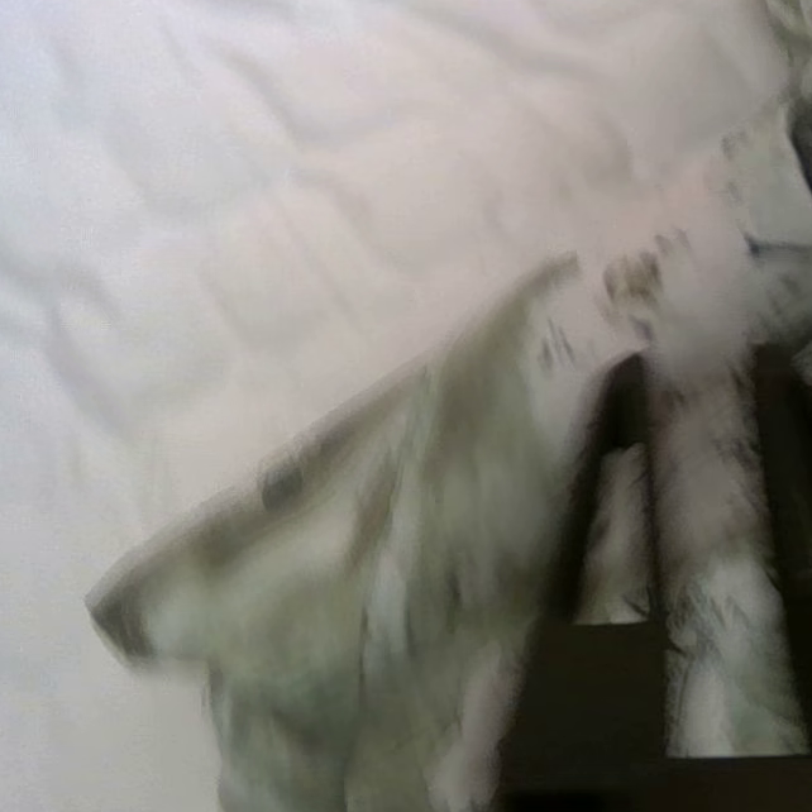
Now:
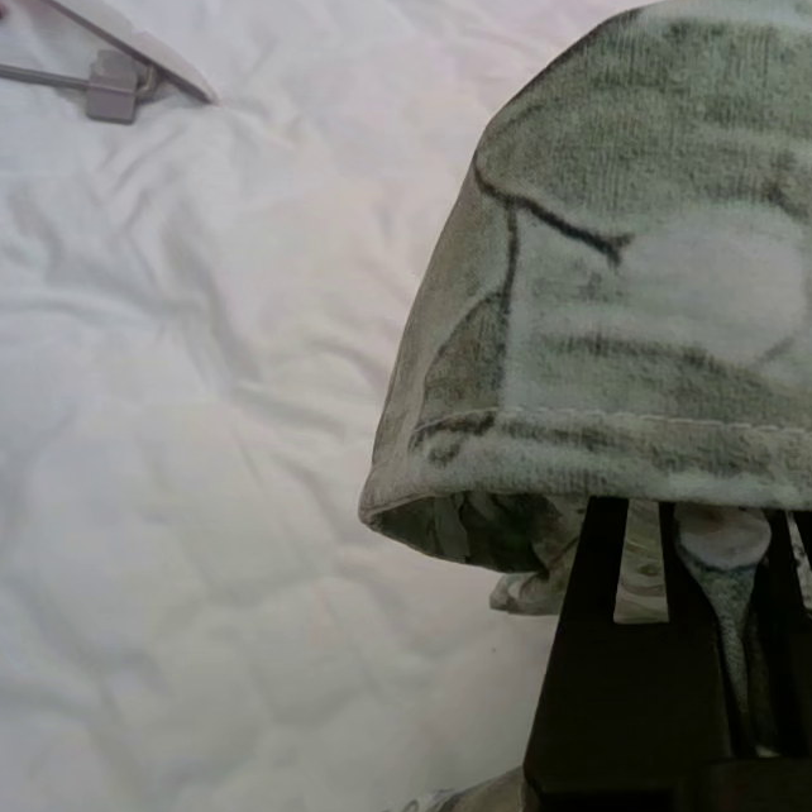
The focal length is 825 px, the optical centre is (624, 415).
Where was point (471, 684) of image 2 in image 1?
[459, 302]
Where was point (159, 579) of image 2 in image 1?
[94, 192]
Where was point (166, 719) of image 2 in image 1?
[123, 342]
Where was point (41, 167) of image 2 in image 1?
out of view
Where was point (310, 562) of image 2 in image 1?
[264, 168]
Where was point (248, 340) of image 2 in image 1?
out of view
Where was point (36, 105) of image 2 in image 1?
out of view
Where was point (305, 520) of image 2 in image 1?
[254, 119]
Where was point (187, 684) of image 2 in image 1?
[141, 306]
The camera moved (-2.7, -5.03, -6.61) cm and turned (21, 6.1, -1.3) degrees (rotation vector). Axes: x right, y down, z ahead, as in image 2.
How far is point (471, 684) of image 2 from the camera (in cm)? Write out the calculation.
Match in image 1: (459, 302)
Lens distortion: small
Without the rotation = (459, 302) rotated by (-21, -6.1, 1.3) degrees = (360, 605)
Shift in x = 360 - 471 = -111 px
Pixels from centre = 360 - 624 = -264 px
Depth = (focal length × move right - pixels from centre × move ahead) / shift = (825 × (-2.7) - (-264) × (-6.61)) / (-111) = (-2227.5 - 1745.04) / (-111) = -3972.54 / (-111) = 35.8 cm
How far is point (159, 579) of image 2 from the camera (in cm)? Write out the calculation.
Match in image 1: (94, 192)
Lens distortion: small
Without the rotation = (94, 192) rotated by (-21, -6.1, 1.3) degrees = (-16, 482)
Shift in x = -16 - 159 = -175 px
Pixels from centre = -16 - 624 = -640 px
Depth = (focal length × move right - pixels from centre × move ahead) / shift = (825 × (-2.7) - (-640) × (-6.61)) / (-175) = (-2227.5 - 4230.4) / (-175) = -6457.9 / (-175) = 36.9 cm
